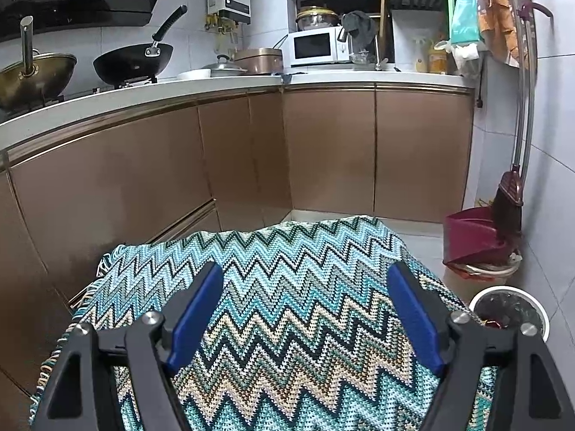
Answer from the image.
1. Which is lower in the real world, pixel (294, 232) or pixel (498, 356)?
pixel (294, 232)
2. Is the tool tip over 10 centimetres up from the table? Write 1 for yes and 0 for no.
1.
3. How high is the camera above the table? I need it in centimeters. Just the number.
27.8
